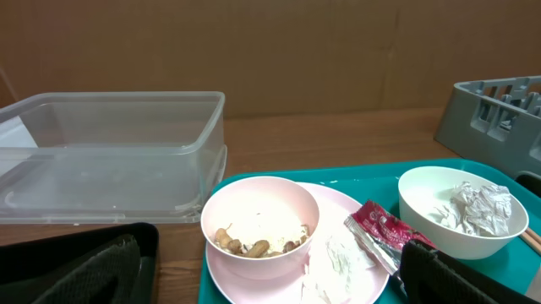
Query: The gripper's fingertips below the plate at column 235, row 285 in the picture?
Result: No.
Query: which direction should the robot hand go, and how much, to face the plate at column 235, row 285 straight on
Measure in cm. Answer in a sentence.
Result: The offset is 3.2 centimeters to the left and 14.9 centimeters down.
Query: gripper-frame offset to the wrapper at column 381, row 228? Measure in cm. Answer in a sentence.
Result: The TCP reaches the wrapper at column 381, row 228 after a tool-frame translation of 10.4 centimeters to the right, 10.4 centimeters down and 12.8 centimeters forward.
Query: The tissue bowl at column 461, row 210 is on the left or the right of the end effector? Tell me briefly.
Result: right
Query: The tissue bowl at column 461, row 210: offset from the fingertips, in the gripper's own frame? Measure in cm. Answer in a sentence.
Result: The hand-frame displacement from the fingertips to the tissue bowl at column 461, row 210 is 21.6 centimeters to the right, 12.1 centimeters down and 17.6 centimeters forward.
